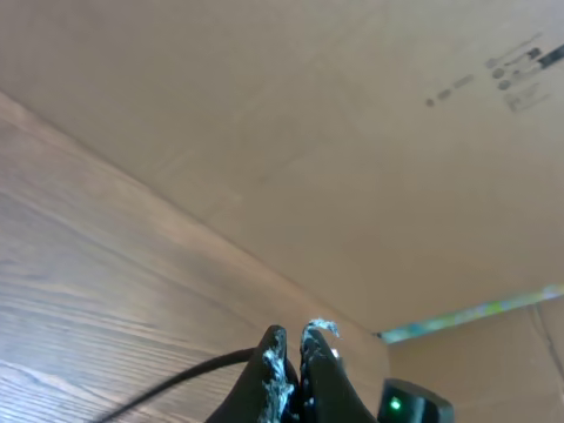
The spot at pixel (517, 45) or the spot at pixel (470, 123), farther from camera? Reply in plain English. Of the spot at pixel (517, 45) and the spot at pixel (470, 123), the one with the larger depth is the spot at pixel (470, 123).
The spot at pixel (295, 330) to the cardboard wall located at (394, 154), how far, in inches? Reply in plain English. distance from the spot at pixel (295, 330) to the cardboard wall located at (394, 154) is roughly 19.1 inches
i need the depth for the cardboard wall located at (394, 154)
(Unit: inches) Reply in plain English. In this image, the depth of the cardboard wall located at (394, 154) is roughly 26.8 inches.
